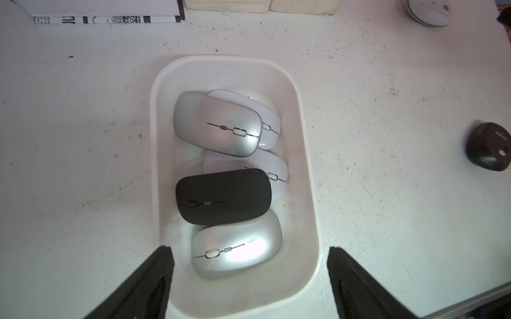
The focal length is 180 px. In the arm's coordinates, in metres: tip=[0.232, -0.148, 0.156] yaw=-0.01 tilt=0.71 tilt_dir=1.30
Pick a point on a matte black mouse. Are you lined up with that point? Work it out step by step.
Matte black mouse: pixel (226, 197)
Where the gripper would land if it went straight down: (234, 224)
Error right in the image ≈ -0.012 m
Error up in the image ≈ 0.030 m
Image right, in the arm's axes = (cos(yaw), sin(yaw)) = (cos(-0.01), sin(-0.01)) = (1.000, -0.010)
Image up, in the arm's axes = (-sin(yaw), cos(yaw)) = (0.010, 1.000)
Move = error right · image right + error up · image up = -0.012 · (1.000, -0.010) + 0.030 · (0.010, 1.000) = (-0.012, 0.030) m
Goal = tip + move = (0.232, -0.148) + (-0.012, 0.030) = (0.220, -0.118) m
Distance to move = √((-0.012)² + 0.030²) = 0.032 m
Lined up (within 0.02 m)? 0.032 ≥ 0.02, so no
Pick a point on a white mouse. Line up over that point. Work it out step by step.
White mouse: pixel (270, 118)
Where the gripper would land if it went straight down: (234, 224)
Error right in the image ≈ 0.045 m
Error up in the image ≈ 0.127 m
Image right, in the arm's axes = (cos(yaw), sin(yaw)) = (cos(-0.01), sin(-0.01)) = (1.000, -0.010)
Image up, in the arm's axes = (-sin(yaw), cos(yaw)) = (0.010, 1.000)
Move = error right · image right + error up · image up = 0.045 · (1.000, -0.010) + 0.127 · (0.010, 1.000) = (0.046, 0.127) m
Goal = tip + move = (0.232, -0.148) + (0.046, 0.127) = (0.278, -0.021) m
Distance to move = √(0.046² + 0.127²) = 0.135 m
Lined up before moving (within 0.02 m)? 0.135 ≥ 0.02, so no
